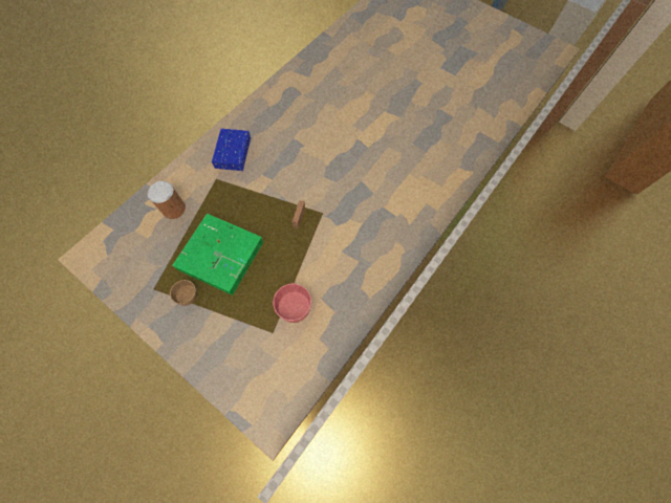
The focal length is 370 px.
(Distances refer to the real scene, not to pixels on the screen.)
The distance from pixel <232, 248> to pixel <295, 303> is 24 cm.
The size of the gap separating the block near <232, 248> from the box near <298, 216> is 10 cm.
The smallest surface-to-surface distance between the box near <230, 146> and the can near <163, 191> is 15 cm.
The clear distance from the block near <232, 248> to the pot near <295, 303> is 13 cm.
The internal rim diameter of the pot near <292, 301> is 10 cm.
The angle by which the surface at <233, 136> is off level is 0°.
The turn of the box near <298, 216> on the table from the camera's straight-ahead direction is 13°.
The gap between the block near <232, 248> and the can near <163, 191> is 9 cm.
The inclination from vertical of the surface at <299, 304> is 90°.
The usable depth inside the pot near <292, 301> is 5 cm.
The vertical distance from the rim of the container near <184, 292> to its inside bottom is 3 cm.
